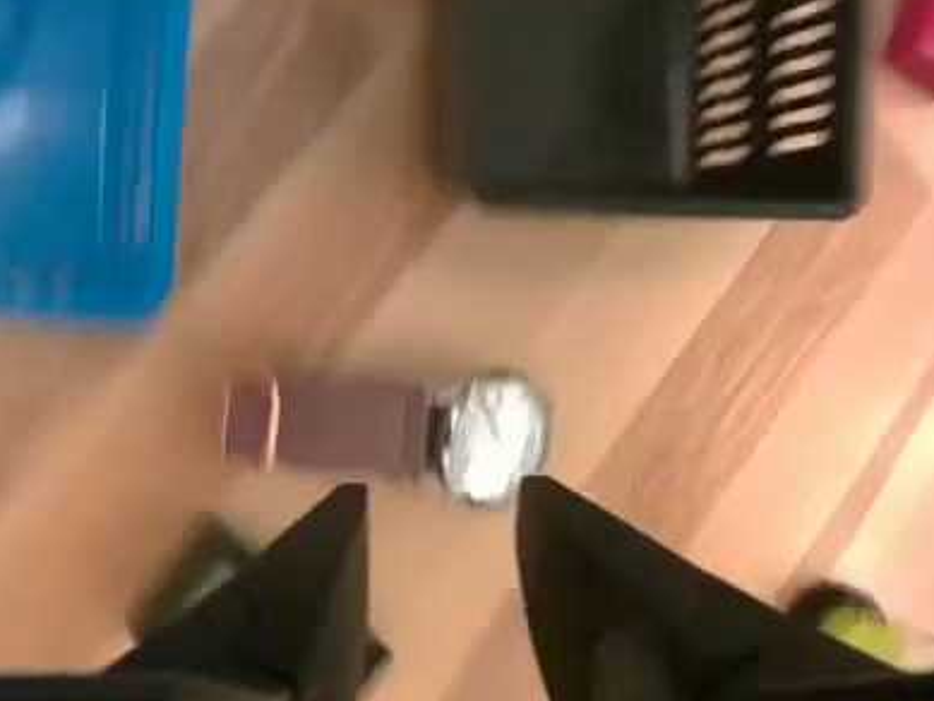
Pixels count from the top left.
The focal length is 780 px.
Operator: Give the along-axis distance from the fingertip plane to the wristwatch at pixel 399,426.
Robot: 94 mm
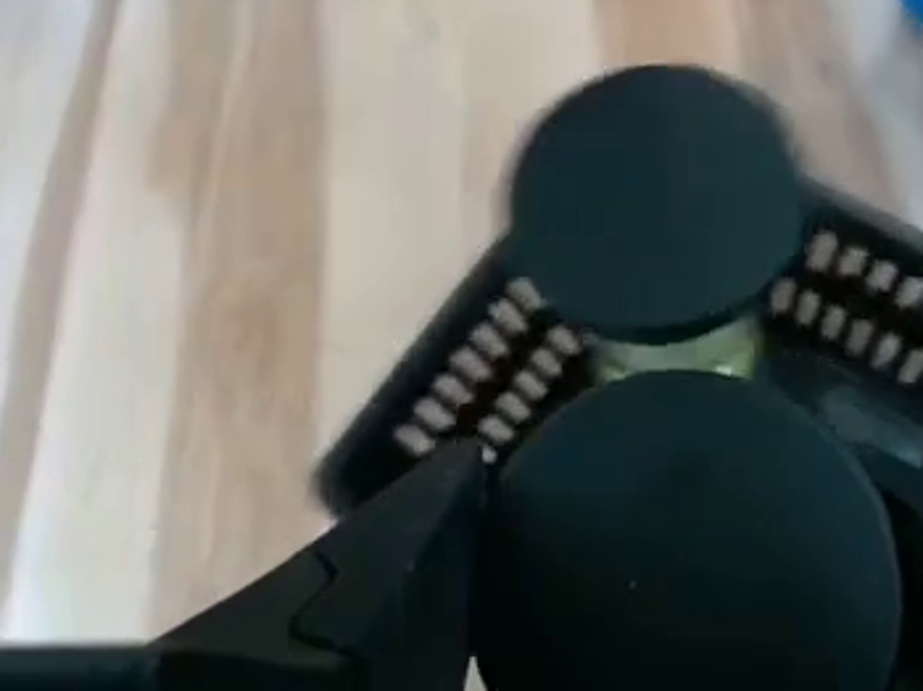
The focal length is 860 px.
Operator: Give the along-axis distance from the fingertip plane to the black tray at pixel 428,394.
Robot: 71 mm
